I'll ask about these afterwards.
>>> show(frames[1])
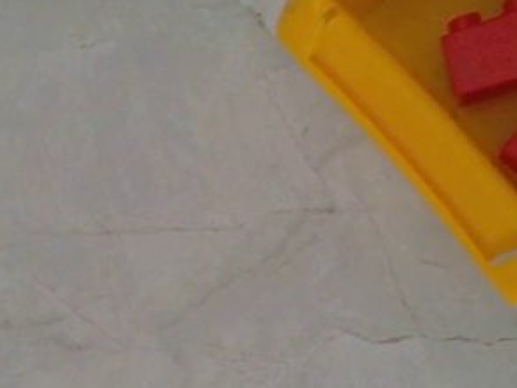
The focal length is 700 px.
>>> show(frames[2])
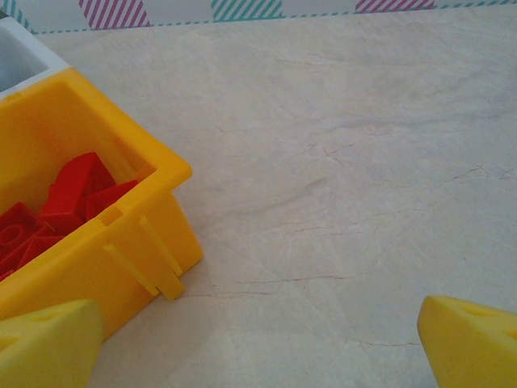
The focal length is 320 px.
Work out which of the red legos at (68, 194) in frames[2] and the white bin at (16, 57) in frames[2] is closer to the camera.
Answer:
Of the red legos at (68, 194) in frames[2] and the white bin at (16, 57) in frames[2], the lower depth value goes to the red legos.
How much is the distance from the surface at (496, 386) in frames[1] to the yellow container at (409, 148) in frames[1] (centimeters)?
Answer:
The real-world distance between the surface at (496, 386) in frames[1] and the yellow container at (409, 148) in frames[1] is approximately 9.6 cm.
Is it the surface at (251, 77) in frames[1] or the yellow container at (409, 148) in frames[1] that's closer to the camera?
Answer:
For the surface at (251, 77) in frames[1] versus the yellow container at (409, 148) in frames[1], closer to the camera is the yellow container at (409, 148) in frames[1].
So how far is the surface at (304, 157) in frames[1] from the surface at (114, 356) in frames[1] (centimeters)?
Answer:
The Euclidean distance from the surface at (304, 157) in frames[1] to the surface at (114, 356) in frames[1] measures 11.9 cm.
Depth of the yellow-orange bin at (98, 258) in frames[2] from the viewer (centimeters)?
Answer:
The yellow-orange bin at (98, 258) in frames[2] lies at roughly 11.9 cm from the camera.
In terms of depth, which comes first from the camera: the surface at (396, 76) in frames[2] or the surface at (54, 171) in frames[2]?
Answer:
Looking at the surface at (396, 76) in frames[2] and the surface at (54, 171) in frames[2], what sits nearer the lens is the surface at (54, 171) in frames[2].
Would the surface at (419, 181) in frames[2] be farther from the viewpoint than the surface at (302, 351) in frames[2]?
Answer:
Yes
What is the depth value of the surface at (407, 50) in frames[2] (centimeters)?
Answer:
The estimated depth of the surface at (407, 50) in frames[2] from the camera is 29.9 cm.
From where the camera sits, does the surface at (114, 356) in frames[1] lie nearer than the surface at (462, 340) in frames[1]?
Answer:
No
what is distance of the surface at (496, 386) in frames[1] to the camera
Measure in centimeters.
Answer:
The z-distance from the camera to the surface at (496, 386) in frames[1] is 25.6 cm.
